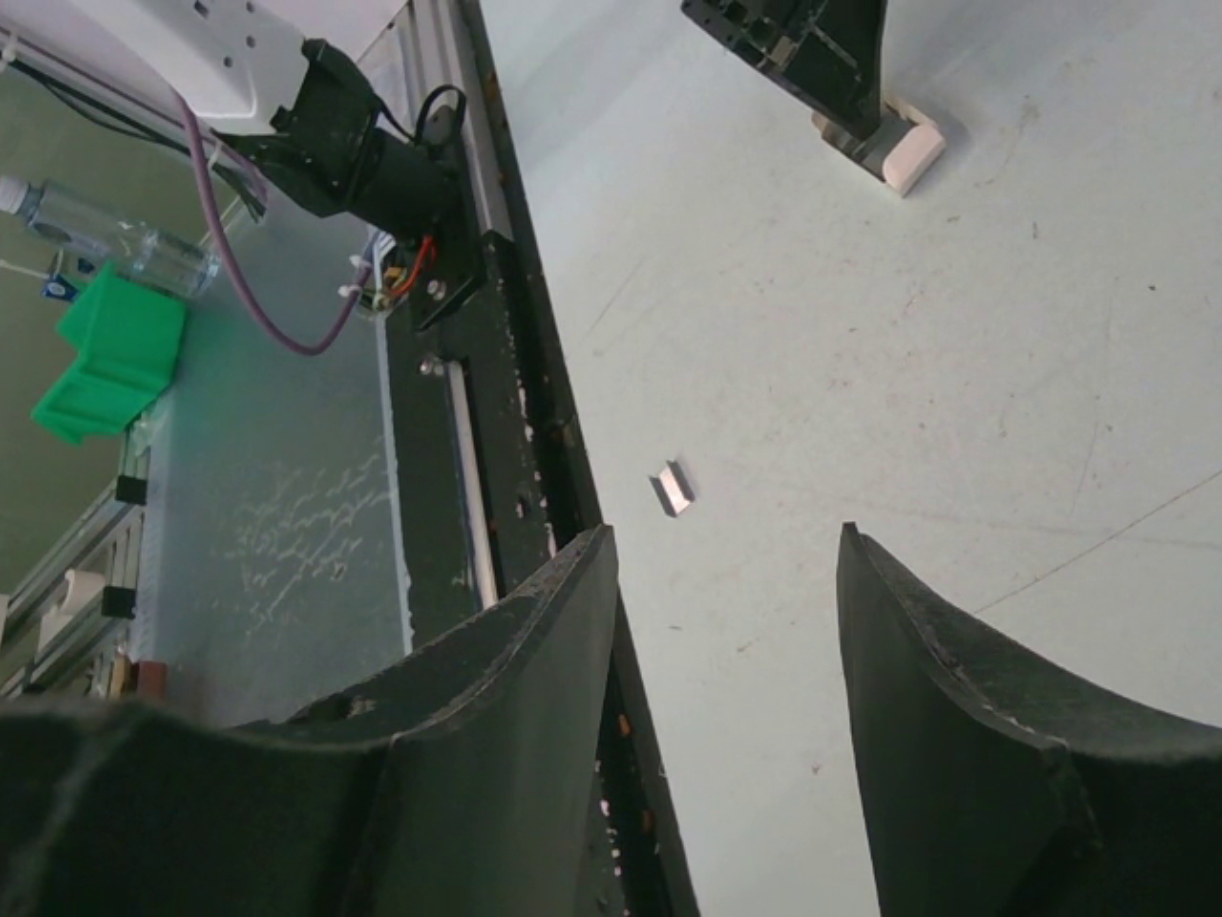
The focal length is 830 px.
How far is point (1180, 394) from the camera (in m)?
0.28
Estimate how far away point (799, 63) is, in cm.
32.9
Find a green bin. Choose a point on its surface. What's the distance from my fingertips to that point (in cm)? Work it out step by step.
Where the fingertips would meet: pixel (723, 552), depth ≈ 14.9 cm
Green bin: pixel (121, 325), depth ≈ 82.0 cm
Forward = object depth - fingertip depth = 82.0 - 14.9 = 67.1 cm
Right of the fingertips ≈ -61.4 cm
Down from the fingertips ≈ -15.1 cm
Straight-line distance = sqrt(forward^2 + right^2 + down^2) = sqrt(67.1^2 + (-61.4)^2 + (-15.1)^2) = 92.2 cm
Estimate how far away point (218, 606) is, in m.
0.64
